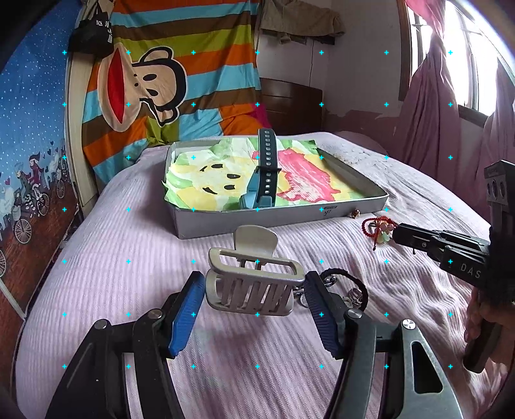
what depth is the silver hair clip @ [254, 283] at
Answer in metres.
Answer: 0.106 m.
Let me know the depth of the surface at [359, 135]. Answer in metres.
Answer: 1.128 m.
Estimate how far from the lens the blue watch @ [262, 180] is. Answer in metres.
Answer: 0.192 m.
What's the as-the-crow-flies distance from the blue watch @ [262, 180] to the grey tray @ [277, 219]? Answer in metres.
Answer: 0.048 m.
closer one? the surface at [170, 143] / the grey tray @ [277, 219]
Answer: The grey tray @ [277, 219].
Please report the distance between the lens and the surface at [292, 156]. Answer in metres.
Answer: 0.419 m.
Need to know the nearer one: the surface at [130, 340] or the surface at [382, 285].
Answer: The surface at [130, 340].
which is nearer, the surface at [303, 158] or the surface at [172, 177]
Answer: The surface at [172, 177].
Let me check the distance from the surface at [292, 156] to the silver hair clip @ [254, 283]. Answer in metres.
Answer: 0.373 m.
